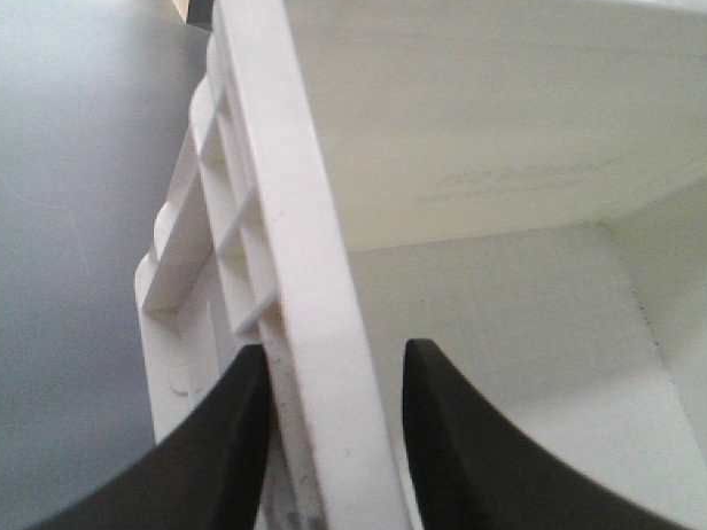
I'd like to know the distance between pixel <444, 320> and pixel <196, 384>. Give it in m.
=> About 0.154 m.
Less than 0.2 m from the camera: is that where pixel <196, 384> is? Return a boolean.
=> false
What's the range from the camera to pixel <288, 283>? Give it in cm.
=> Around 9.8 cm.
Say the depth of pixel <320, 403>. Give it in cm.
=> 9.2 cm or so.
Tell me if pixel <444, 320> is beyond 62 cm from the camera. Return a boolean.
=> false
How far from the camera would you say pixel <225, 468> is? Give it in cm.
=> Roughly 7.7 cm from the viewpoint.
